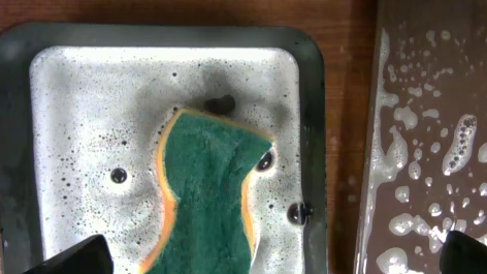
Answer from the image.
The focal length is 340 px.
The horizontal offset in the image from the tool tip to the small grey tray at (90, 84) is 122 mm to the left.
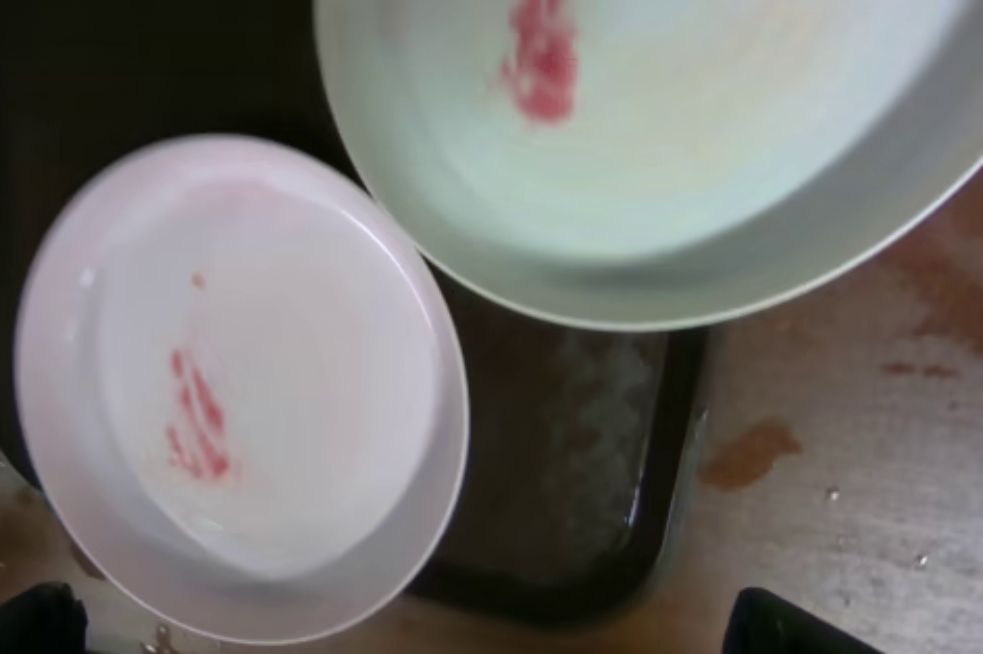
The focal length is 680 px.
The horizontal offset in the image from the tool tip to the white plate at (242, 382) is 65 mm to the left.
